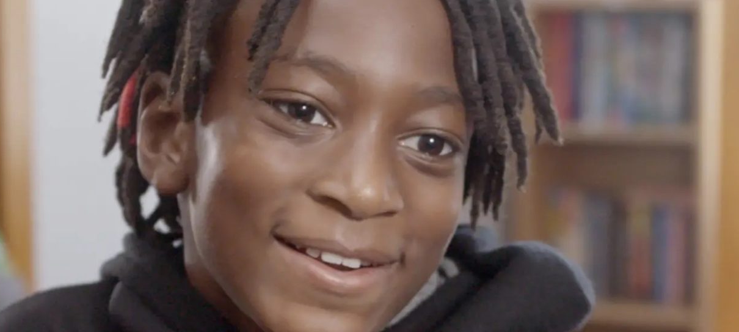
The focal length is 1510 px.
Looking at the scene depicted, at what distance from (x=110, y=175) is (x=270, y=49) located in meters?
1.22

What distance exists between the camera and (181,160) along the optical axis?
83cm

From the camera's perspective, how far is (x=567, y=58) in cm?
277

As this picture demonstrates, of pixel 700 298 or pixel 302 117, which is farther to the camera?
pixel 700 298

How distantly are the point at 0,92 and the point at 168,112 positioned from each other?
106 centimetres

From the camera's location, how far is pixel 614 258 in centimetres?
278

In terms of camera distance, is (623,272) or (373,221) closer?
(373,221)

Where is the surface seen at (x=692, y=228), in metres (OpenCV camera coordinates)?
(0.59, 0.11, 2.71)

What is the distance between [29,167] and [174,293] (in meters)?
1.04

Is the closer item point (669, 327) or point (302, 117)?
point (302, 117)

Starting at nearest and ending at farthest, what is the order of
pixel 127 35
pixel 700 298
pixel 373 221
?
pixel 373 221, pixel 127 35, pixel 700 298

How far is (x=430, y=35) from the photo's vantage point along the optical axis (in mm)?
760

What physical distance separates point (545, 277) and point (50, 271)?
1.16m

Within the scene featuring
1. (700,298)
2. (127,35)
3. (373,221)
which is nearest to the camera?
(373,221)

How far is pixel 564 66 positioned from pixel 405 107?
206 cm

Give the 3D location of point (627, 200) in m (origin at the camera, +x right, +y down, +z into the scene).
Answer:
(0.48, 0.06, 2.76)

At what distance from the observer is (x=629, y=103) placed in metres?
2.74

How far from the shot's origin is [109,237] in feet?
6.24

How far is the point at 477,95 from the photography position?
2.53 feet

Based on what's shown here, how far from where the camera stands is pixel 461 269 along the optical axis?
912 millimetres

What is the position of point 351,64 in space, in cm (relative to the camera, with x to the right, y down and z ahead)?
(-1, -5, 74)

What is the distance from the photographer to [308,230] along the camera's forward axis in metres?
0.74
